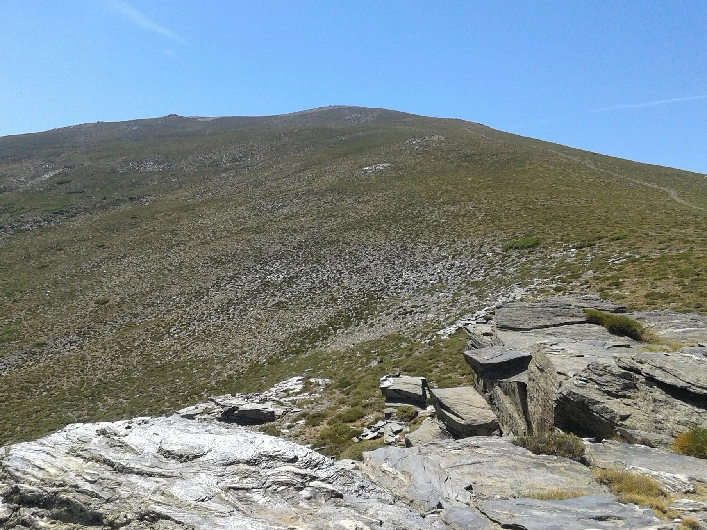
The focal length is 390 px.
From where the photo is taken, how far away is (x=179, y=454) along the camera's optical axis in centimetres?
819

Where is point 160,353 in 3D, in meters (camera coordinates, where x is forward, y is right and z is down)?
(35.10, -17.40, 7.96)

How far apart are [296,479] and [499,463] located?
15.4ft

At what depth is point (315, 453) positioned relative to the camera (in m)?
8.19

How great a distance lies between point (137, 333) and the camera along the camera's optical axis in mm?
38923

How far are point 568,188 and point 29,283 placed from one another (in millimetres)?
73286

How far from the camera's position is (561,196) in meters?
49.8

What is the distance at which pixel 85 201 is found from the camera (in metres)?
77.3

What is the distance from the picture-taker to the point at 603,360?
1165 cm

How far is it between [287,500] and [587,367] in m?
9.05

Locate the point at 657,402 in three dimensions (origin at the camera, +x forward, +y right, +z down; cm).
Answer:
(966, 765, 346)

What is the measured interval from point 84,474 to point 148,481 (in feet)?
3.96

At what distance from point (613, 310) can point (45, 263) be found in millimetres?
67712

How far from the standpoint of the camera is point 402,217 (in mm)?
52898

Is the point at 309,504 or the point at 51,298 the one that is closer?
the point at 309,504

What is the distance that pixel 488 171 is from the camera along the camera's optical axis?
64465 millimetres

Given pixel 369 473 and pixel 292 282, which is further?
pixel 292 282

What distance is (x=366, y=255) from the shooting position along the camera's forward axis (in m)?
45.3

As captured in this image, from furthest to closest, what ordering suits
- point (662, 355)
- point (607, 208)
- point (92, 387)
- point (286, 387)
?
point (607, 208)
point (92, 387)
point (286, 387)
point (662, 355)

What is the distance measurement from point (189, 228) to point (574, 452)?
6312 cm

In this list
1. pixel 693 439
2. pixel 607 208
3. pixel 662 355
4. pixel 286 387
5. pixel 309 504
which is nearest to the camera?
pixel 309 504

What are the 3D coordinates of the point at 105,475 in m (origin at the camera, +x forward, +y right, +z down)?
(7.28, -4.61, 3.91)

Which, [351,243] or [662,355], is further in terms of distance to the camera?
[351,243]
